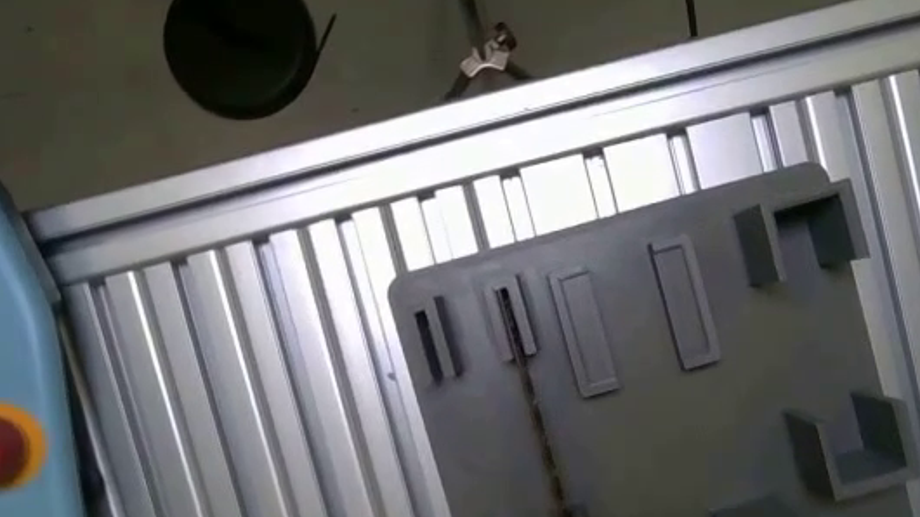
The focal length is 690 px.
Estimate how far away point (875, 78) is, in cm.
31.3
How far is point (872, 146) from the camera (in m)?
0.312
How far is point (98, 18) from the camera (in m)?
1.086
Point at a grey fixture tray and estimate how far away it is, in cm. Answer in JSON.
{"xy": [693, 337], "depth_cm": 30.4}
